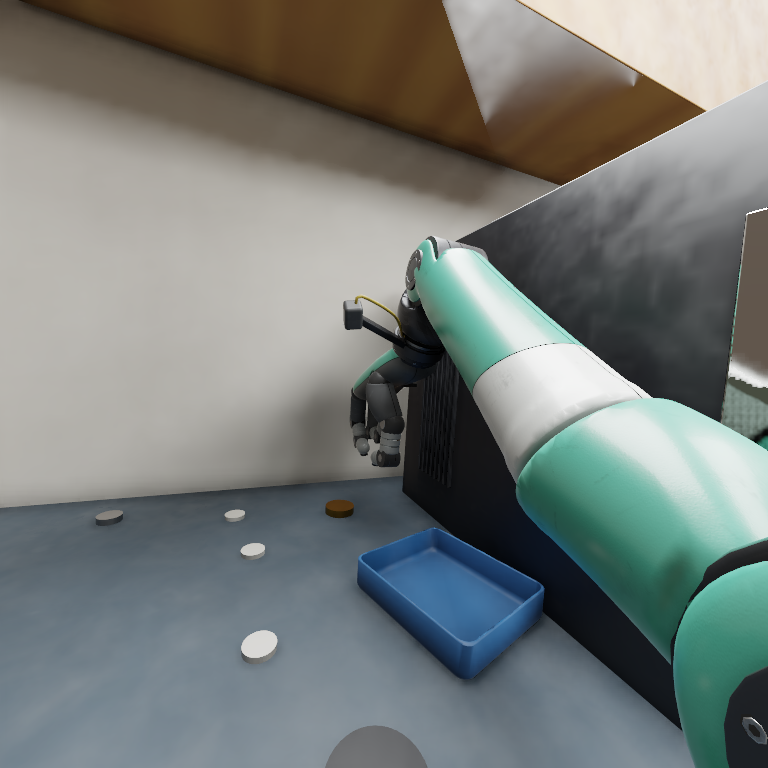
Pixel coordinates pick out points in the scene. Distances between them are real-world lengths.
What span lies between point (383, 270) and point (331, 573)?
0.50 metres

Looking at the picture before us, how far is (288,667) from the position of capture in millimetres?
255

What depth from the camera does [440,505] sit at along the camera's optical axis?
1.631 feet

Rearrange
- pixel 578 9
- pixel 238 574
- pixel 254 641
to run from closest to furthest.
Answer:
pixel 254 641, pixel 238 574, pixel 578 9

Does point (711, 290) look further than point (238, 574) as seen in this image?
No

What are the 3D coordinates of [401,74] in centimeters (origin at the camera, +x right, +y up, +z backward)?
(2.6, 45.6, -51.4)

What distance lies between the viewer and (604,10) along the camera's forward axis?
1.483ft

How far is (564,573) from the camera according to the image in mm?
308

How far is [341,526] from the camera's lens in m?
0.47

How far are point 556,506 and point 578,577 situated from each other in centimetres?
20.8

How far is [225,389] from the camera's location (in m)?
0.56

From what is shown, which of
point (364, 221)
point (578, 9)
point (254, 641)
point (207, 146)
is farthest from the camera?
point (364, 221)

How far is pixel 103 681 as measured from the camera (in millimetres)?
236

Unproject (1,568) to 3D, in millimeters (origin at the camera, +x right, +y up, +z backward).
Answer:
(-380, -183, -346)

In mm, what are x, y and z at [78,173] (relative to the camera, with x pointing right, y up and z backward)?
(-414, 286, -473)

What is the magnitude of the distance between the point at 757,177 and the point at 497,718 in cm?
36.6

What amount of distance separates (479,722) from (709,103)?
0.86 metres

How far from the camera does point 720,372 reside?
0.21 metres

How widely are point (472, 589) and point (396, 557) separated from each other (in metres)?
0.08

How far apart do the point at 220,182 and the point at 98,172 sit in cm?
15.4

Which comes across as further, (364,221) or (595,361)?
(364,221)

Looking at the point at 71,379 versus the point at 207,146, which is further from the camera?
the point at 207,146

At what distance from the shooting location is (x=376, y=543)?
43.6 cm
